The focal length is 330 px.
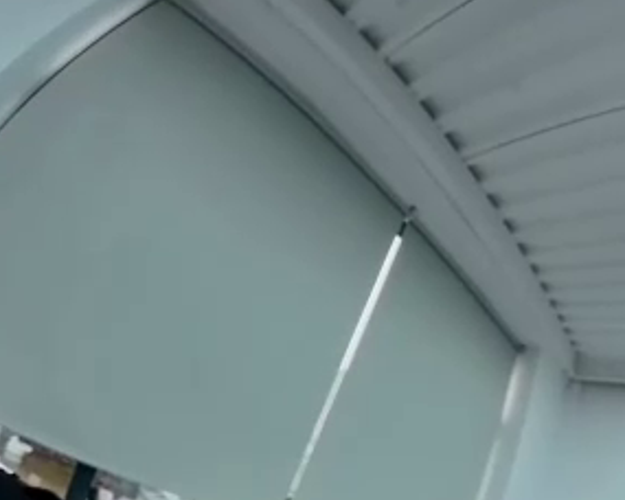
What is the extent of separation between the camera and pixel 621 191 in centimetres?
143.9

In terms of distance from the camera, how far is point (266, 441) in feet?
3.903

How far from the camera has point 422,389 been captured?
1.717 metres

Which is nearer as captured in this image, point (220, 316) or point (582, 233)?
point (220, 316)

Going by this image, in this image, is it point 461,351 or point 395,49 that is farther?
point 461,351

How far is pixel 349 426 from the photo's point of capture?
1.405 meters

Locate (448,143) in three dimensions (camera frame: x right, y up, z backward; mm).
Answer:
(740, 632, -1843)

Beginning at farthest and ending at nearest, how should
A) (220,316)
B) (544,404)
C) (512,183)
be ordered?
(544,404) → (512,183) → (220,316)

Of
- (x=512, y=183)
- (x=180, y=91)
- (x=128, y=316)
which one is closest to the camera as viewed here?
(x=128, y=316)

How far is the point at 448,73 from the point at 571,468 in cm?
326.4

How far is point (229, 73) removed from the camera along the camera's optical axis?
1531mm

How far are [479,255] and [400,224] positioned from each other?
23.60 inches

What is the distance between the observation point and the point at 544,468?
209.0cm

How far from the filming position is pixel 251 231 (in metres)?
1.405

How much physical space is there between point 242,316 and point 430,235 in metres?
1.308

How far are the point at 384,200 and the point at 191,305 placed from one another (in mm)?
1181

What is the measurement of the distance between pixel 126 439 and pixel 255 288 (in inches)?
29.10

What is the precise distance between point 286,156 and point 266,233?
1.290ft

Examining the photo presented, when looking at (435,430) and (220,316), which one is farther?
(435,430)

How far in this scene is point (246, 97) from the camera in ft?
5.085

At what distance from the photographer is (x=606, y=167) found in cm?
141.8

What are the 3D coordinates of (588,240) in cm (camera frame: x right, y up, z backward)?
(174.1, 18.0, -176.7)

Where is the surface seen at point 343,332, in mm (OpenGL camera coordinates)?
(141, -380, -1523)
